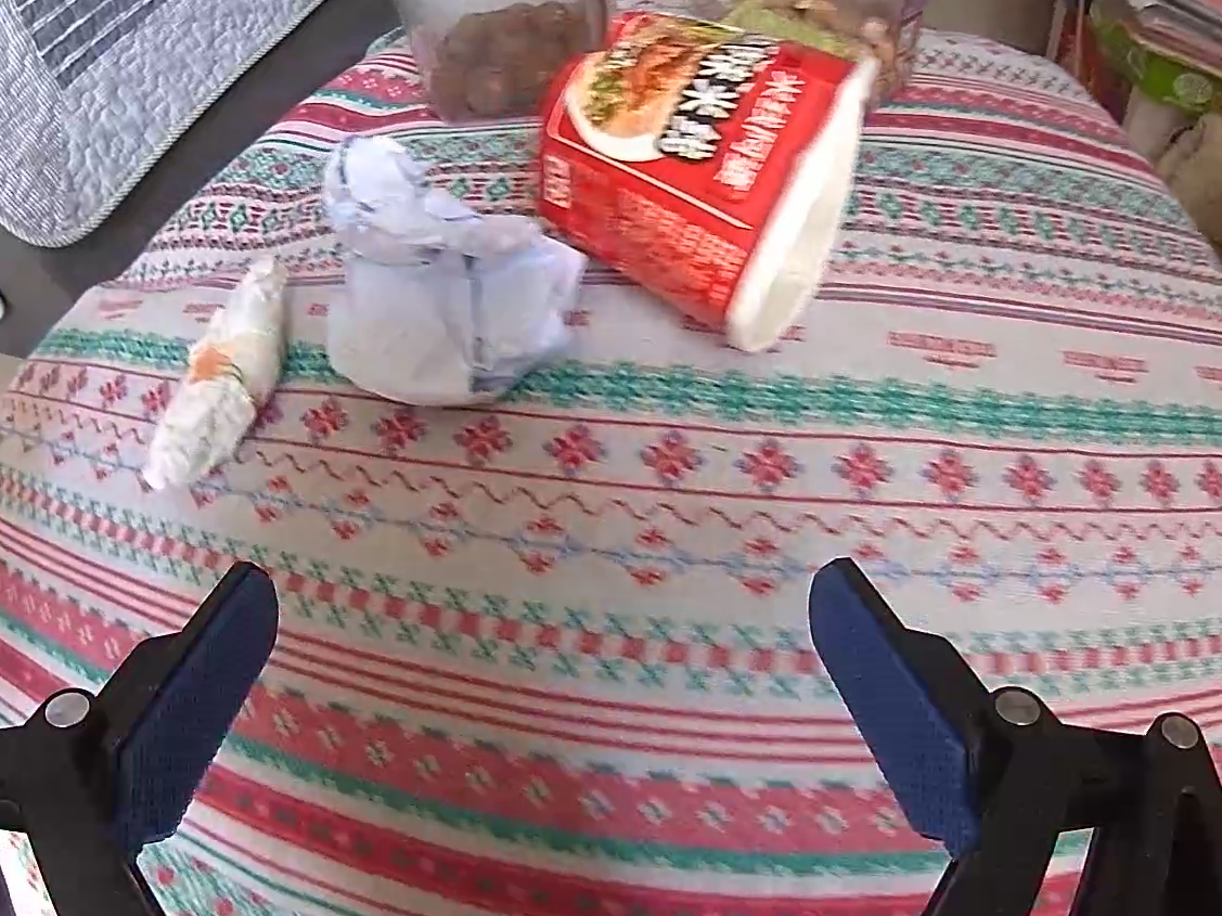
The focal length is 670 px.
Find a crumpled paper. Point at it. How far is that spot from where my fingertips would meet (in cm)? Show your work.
Where the fingertips would meet: pixel (554, 570), depth ~ 12.9 cm
Crumpled paper: pixel (438, 286), depth ~ 19.6 cm
Ahead = object depth - fingertip depth = 19.6 - 12.9 = 6.7 cm
Right of the fingertips ~ -3.4 cm
Down from the fingertips ~ -6.6 cm
Straight-line distance = sqrt(ahead**2 + right**2 + down**2) = sqrt(6.7**2 + (-3.4)**2 + (-6.6)**2) = 10.0 cm
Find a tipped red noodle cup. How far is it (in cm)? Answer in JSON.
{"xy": [698, 176], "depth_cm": 16.9}
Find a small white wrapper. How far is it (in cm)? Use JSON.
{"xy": [222, 372], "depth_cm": 20.6}
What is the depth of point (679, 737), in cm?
14.6
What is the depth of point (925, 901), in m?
0.106
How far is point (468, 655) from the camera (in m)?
0.167
